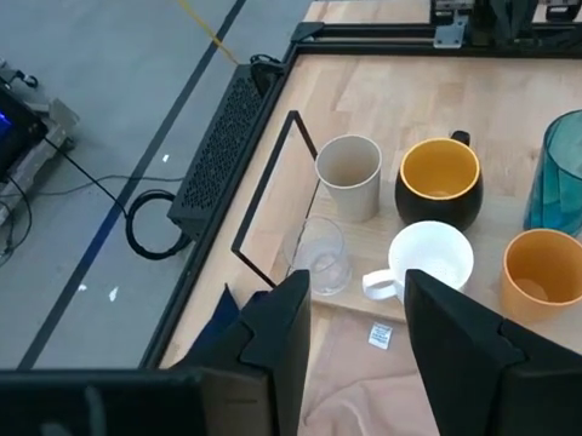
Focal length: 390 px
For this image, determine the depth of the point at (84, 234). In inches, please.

74.4 inches.

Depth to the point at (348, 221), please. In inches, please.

21.8 inches.

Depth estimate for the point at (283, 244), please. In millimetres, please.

622 millimetres.

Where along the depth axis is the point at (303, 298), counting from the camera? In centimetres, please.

8.8 centimetres.

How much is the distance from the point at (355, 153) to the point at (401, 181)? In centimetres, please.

8.5 centimetres.

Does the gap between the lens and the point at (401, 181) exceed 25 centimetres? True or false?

True.

